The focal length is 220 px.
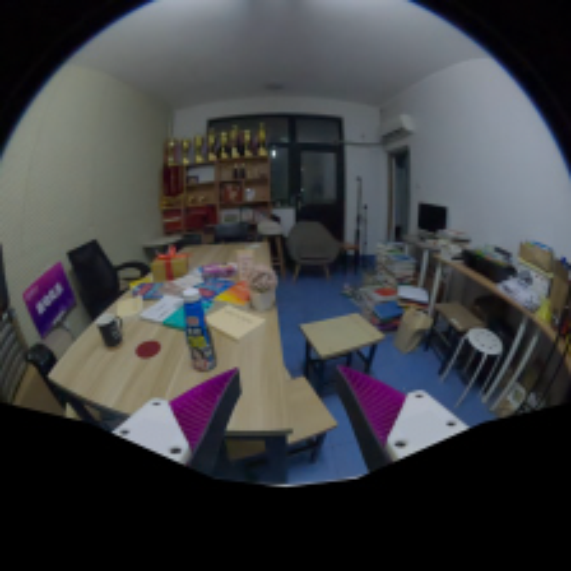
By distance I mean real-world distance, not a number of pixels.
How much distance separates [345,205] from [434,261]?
1.928 meters

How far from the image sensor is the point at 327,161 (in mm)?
3364

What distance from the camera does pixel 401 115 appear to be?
207.7cm

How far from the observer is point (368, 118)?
9.882 feet

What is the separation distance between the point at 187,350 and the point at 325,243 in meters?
2.754

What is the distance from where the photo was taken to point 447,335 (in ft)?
5.514

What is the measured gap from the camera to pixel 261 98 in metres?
2.756

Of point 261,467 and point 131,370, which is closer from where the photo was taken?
point 131,370

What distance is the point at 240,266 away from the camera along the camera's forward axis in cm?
110.0

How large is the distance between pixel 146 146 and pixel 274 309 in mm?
3094

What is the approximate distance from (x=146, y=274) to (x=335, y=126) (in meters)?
3.690

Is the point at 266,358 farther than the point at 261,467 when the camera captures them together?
No

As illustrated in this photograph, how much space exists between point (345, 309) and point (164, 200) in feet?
10.317

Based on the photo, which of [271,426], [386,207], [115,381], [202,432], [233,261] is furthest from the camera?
[386,207]

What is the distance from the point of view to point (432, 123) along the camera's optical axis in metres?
1.667

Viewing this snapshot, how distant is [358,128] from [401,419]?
432.7 cm

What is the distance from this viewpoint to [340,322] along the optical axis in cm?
134.3

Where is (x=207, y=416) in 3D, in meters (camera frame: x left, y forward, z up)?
(0.037, 0.085, -0.062)

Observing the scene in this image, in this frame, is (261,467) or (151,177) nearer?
(261,467)

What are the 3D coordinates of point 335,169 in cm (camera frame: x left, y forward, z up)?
(-83.4, 342.5, 198.2)

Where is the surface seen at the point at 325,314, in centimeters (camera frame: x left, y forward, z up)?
(-40.3, 232.6, -32.4)

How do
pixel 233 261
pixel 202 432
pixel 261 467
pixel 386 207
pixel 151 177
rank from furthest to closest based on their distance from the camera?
1. pixel 386 207
2. pixel 151 177
3. pixel 233 261
4. pixel 261 467
5. pixel 202 432

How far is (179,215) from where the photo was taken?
3175mm
